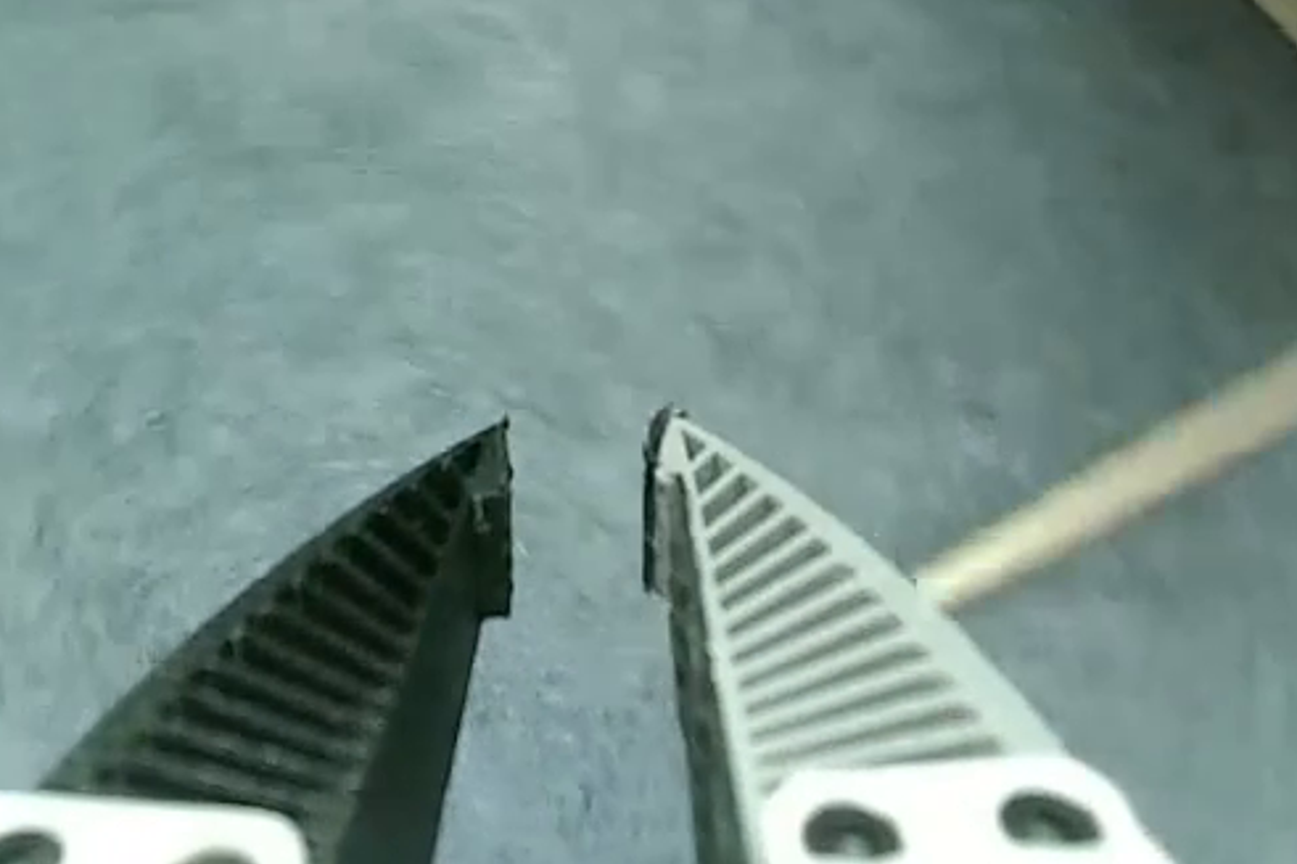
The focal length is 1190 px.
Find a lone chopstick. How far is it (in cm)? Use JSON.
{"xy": [1187, 442], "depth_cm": 20.9}
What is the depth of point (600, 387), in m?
0.237
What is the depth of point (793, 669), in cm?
9.1
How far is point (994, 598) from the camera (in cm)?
22.0
